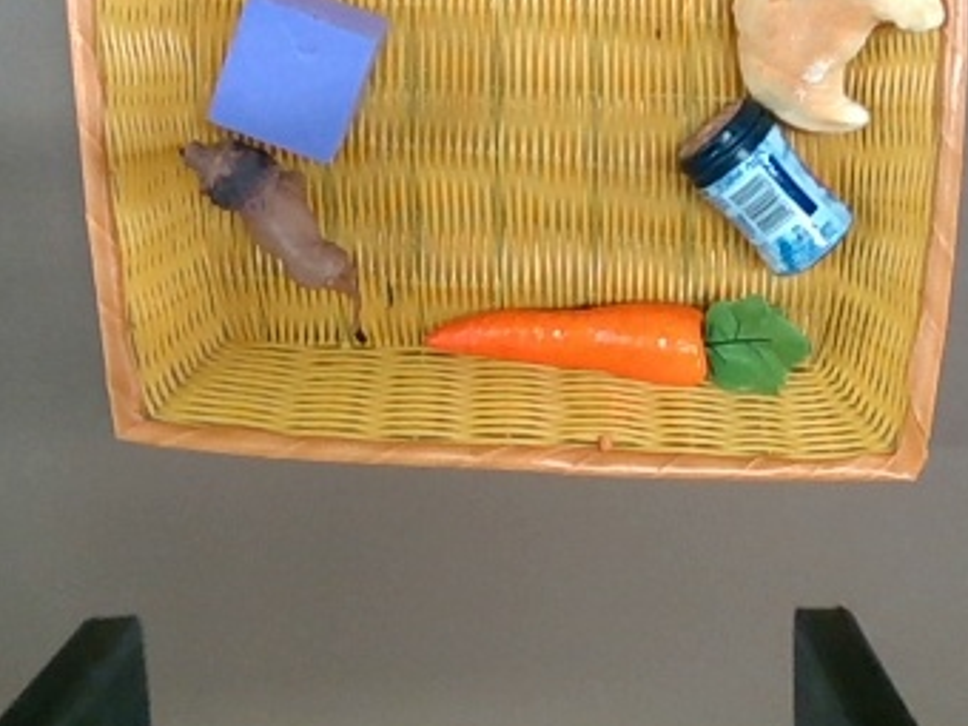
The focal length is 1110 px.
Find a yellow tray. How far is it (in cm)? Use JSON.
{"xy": [929, 163], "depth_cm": 50.3}
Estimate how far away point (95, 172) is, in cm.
49.4
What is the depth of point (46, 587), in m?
0.614
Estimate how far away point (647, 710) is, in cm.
62.2
